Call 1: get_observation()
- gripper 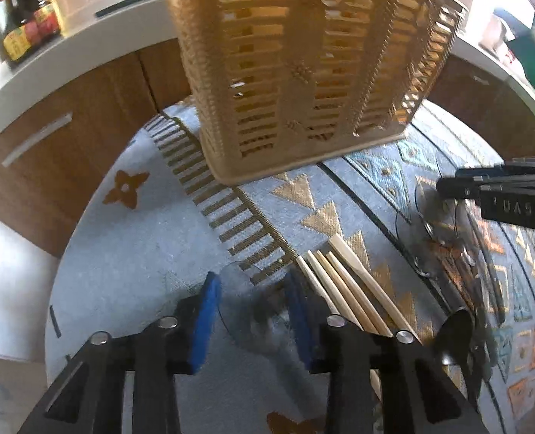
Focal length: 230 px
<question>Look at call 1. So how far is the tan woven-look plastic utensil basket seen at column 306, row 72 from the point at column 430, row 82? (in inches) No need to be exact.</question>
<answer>approx. 5 inches</answer>
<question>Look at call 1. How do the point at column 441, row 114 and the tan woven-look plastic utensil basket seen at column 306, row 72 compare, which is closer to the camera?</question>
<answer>the tan woven-look plastic utensil basket seen at column 306, row 72</answer>
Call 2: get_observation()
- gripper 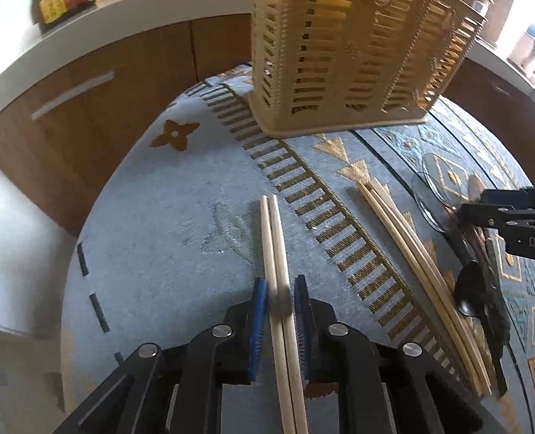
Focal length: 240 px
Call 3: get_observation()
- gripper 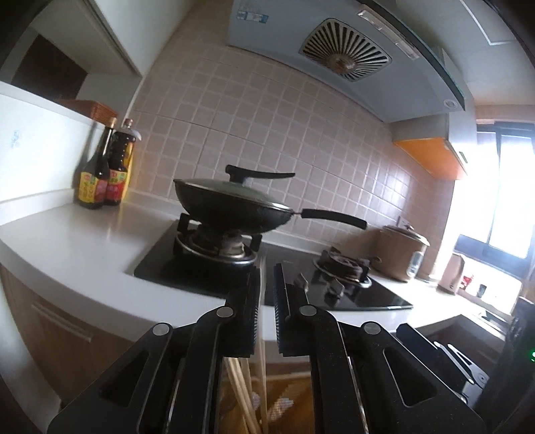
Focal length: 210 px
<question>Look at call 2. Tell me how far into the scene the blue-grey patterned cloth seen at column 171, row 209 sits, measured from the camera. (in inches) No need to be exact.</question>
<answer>approx. 6 inches</answer>
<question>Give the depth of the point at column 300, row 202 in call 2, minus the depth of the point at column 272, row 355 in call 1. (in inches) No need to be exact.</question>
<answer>2 inches</answer>
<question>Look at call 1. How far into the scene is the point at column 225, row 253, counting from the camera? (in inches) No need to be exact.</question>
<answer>approx. 5 inches</answer>
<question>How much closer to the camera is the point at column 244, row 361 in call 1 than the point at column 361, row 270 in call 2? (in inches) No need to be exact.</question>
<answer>1 inch</answer>
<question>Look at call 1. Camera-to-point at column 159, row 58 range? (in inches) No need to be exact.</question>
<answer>approx. 8 inches</answer>
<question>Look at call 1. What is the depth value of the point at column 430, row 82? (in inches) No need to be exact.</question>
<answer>approx. 5 inches</answer>
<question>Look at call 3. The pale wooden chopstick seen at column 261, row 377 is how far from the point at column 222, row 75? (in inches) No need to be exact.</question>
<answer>approx. 36 inches</answer>
